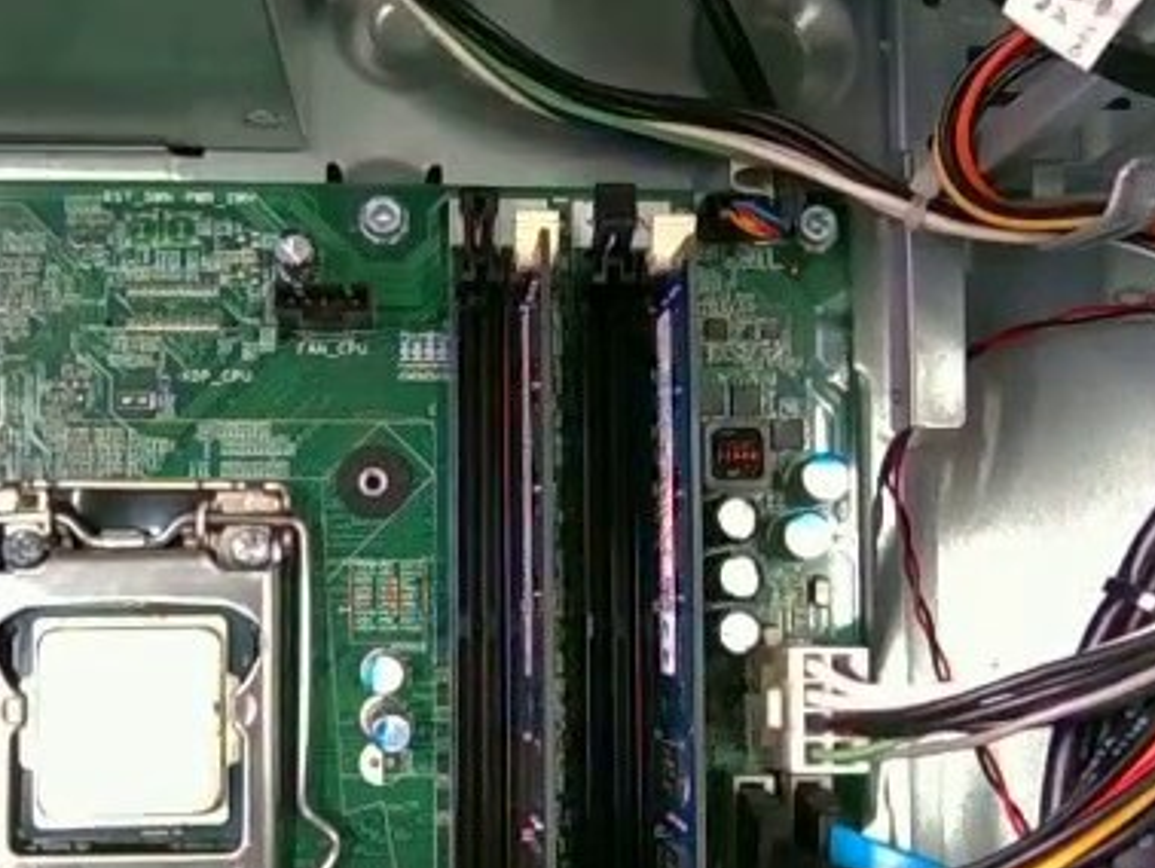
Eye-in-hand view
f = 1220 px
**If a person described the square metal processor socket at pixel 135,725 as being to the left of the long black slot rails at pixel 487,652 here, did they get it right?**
yes

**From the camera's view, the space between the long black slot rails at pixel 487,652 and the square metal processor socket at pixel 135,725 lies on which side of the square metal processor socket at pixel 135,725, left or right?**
right

